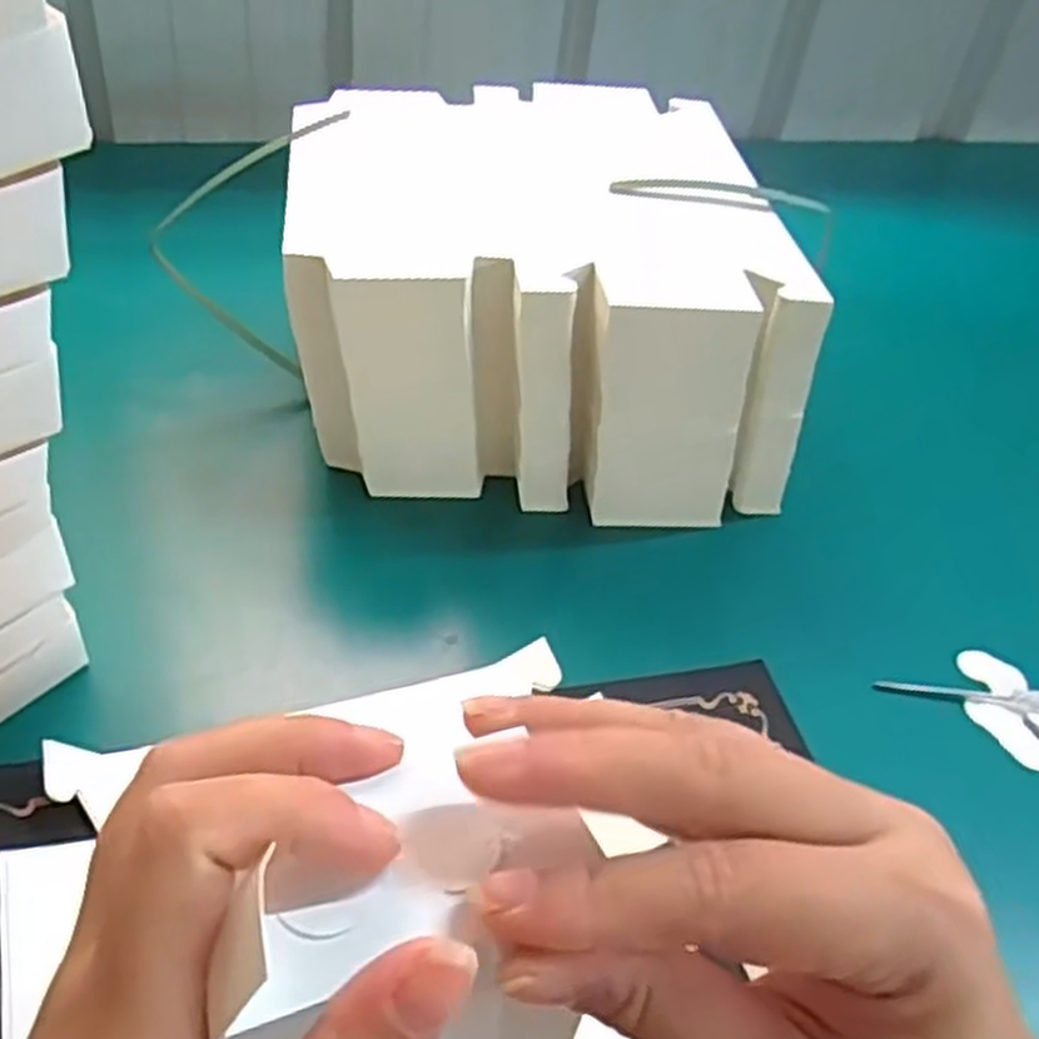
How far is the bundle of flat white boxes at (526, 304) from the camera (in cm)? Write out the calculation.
Edges: (286, 304), (832, 304)
True size ≈ 33.4 cm
Size in pixels = 832 − 286 = 546 px
Focal length ≈ 1000 px
Depth = focal length × true size / size in pixels = 1000 × 33.4 / 546 = 61.2 cm
